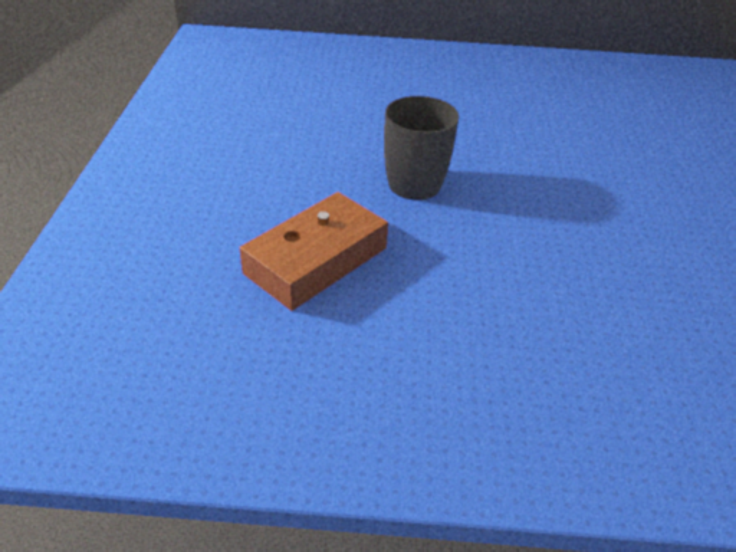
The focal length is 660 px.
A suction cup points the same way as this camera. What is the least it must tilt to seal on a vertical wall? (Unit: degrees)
43

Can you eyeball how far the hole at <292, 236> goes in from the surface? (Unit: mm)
8

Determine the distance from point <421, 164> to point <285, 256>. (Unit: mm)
229

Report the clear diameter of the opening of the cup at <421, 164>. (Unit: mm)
92

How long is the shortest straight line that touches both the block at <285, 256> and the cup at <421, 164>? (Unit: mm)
84

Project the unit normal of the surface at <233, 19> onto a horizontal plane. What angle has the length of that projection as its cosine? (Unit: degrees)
1

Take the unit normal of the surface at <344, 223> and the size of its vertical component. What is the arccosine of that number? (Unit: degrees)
0

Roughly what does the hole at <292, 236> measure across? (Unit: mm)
21

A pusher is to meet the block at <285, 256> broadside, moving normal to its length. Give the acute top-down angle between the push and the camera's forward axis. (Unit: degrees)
46

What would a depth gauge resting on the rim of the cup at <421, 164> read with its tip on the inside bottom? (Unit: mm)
104

